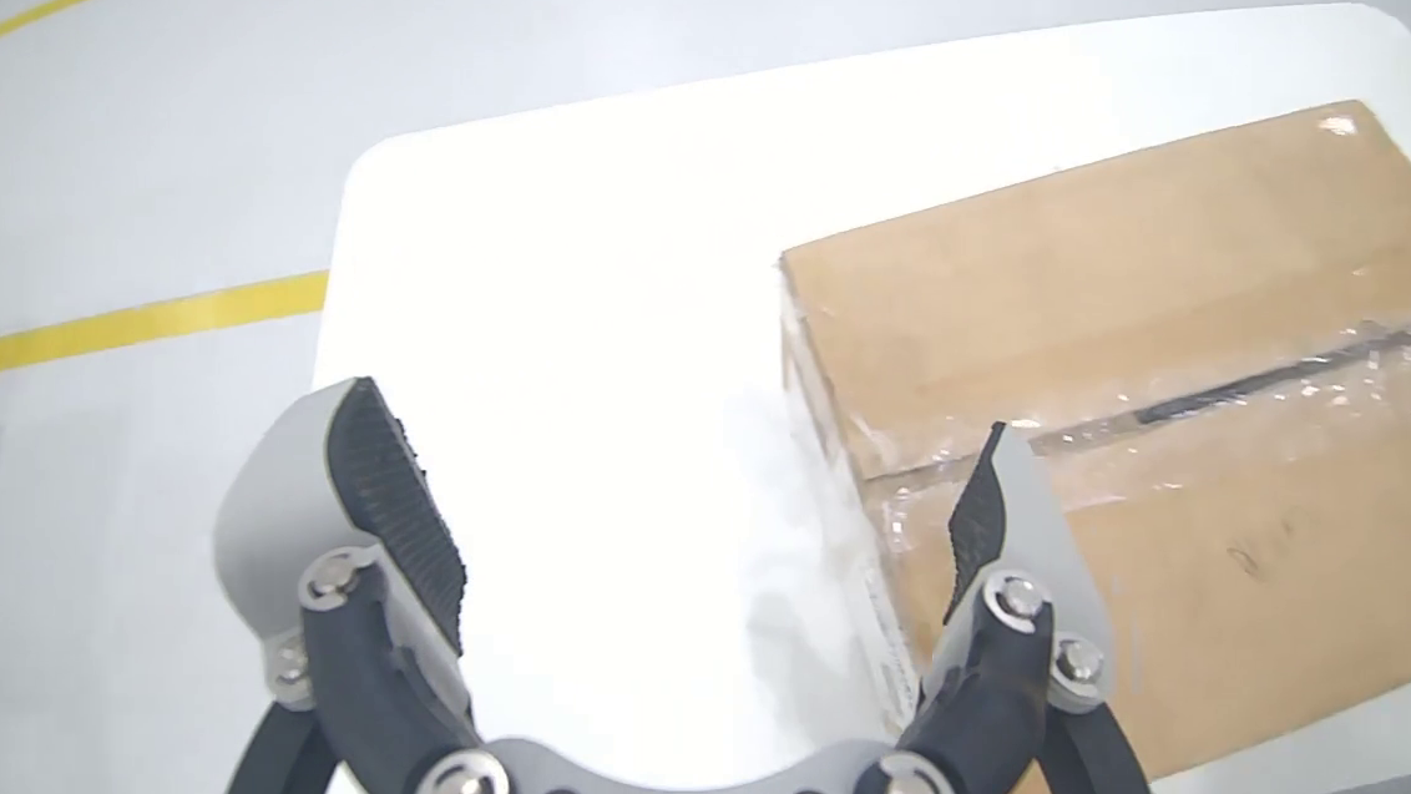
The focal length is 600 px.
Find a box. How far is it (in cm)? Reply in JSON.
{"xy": [1247, 347], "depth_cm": 23.8}
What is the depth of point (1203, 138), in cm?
27.4
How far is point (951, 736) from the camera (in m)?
0.066
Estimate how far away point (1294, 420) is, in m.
0.226
